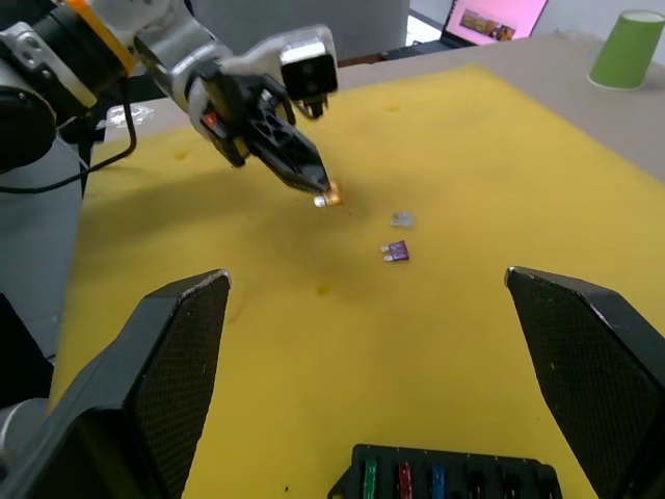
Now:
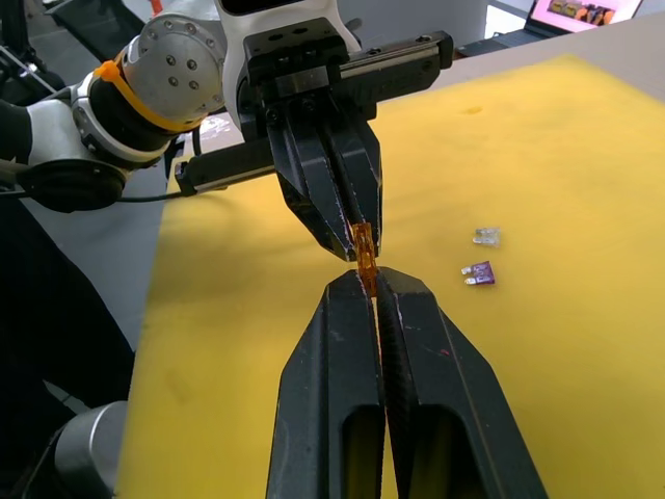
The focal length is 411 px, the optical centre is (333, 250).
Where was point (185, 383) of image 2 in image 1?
hidden
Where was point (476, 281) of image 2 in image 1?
[393, 258]
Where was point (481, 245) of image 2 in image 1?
[398, 227]
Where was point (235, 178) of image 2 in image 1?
moved
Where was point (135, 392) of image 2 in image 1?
[60, 375]
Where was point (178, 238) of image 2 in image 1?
[102, 224]
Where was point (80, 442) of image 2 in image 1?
out of view
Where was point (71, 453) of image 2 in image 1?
out of view
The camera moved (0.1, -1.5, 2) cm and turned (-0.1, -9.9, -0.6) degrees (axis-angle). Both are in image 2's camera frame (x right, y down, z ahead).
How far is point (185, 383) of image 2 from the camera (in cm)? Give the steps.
Match in image 1: hidden, so can't triangulate
Estimated depth ≈ 26.1 cm
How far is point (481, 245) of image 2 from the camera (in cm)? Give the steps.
Match in image 1: (398, 227)
Lens distortion: small
Without the rotation = (398, 227) rotated by (0.1, 9.9, 0.6) degrees = (474, 226)
Shift in y = 226 - 245 = -19 px
Pixels from centre = 226 - 250 = -24 px
Depth = (focal length · move down - pixels from centre · move ahead) / shift = (411 · (-1.5) - (-24) · 2) / (-19) = (-616.5 - (-48)) / (-19) = -568.5 / (-19) = 29.9 cm
